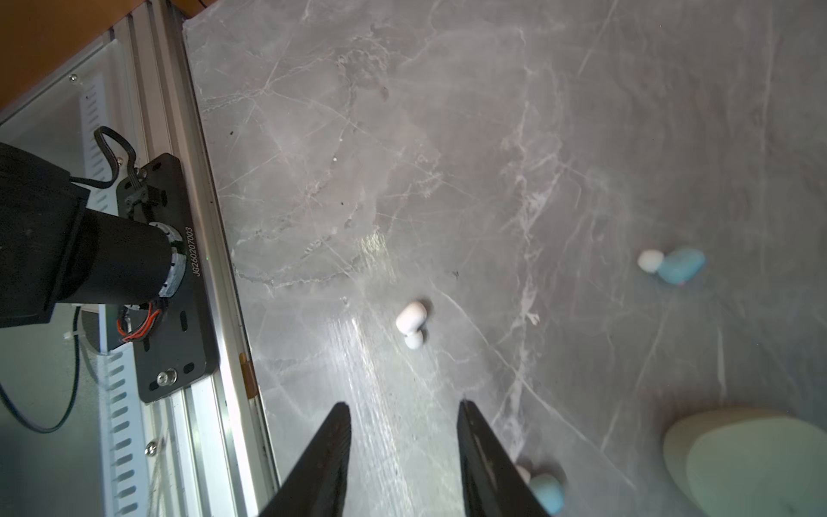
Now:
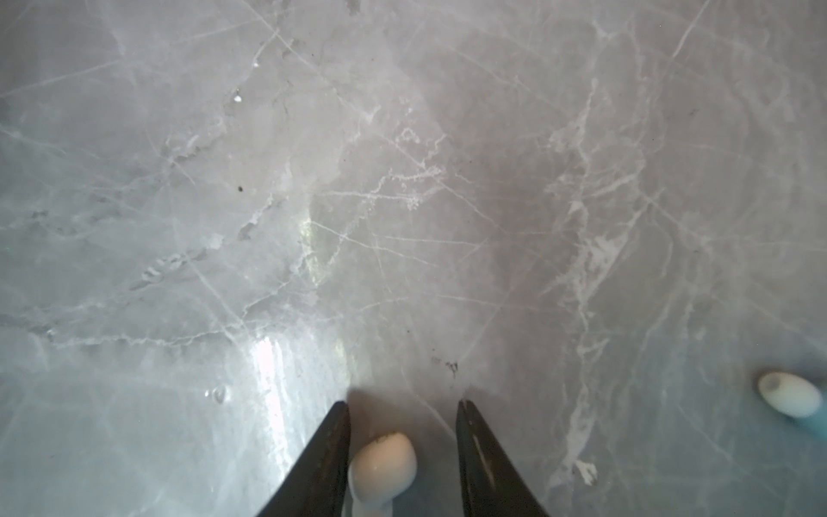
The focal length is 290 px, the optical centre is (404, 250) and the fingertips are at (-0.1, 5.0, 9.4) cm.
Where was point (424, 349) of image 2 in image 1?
[440, 267]
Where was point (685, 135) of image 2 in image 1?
[588, 121]
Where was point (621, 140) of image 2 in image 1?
[545, 134]
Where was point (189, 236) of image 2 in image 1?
[322, 230]
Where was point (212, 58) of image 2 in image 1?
[320, 141]
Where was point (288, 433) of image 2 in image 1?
[378, 314]
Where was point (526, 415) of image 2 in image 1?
[497, 293]
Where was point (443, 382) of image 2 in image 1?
[451, 282]
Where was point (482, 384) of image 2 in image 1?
[472, 281]
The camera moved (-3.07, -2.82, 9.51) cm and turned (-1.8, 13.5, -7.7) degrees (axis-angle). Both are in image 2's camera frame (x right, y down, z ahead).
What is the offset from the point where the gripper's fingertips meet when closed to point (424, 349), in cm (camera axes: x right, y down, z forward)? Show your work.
Same point in image 1: (440, 267)
Lens distortion: small
Corrected for the turn = (440, 267) rotated by (1.8, -13.5, 7.7) degrees = (370, 258)
Disparity in y = 258 − 349 = -91 px
Pixels from centre = 258 − 250 = 8 px
Depth = (focal length × move down − pixels from centre × move ahead) ÷ disparity = (290 × (-2.82) − 8 × 9.51) ÷ (-91) = (-817.8 − 76.08) ÷ (-91) = -893.88 ÷ (-91) = 9.8 cm
Right of the camera ≈ 0.7 cm
Down from the camera ≈ 3.2 cm
Offset = (right, down, depth) − fingertips = (0.7, 3.2, 9.8) − (-0.1, 5.0, 9.4) = (0.8, -1.8, 0.4) cm
If I closed now, would that point be between the fingertips? maybe
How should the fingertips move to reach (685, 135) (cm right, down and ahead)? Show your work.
Same point in image 1: (588, 121)
Lens distortion: small
Corrected for the turn = (588, 121) rotated by (1.8, -13.5, 7.7) degrees = (519, 144)
Disparity in x = 519 − 685 = -166 px
Pixels from centre = 519 − 404 = 115 px
Depth = (focal length × move right − pixels from centre × move ahead) ÷ disparity = (290 × (-3.07) − 115 × 9.51) ÷ (-166) = (-890.3 − 1093.65) ÷ (-166) = -1983.95 ÷ (-166) = 12.0 cm
Right of the camera ≈ 11.7 cm
Down from the camera ≈ -4.4 cm
Offset = (right, down, depth) − fingertips = (11.7, -4.4, 12.0) − (-0.1, 5.0, 9.4) = (11.8, -9.4, 2.6) cm
If I closed now, would that point be between the fingertips? no
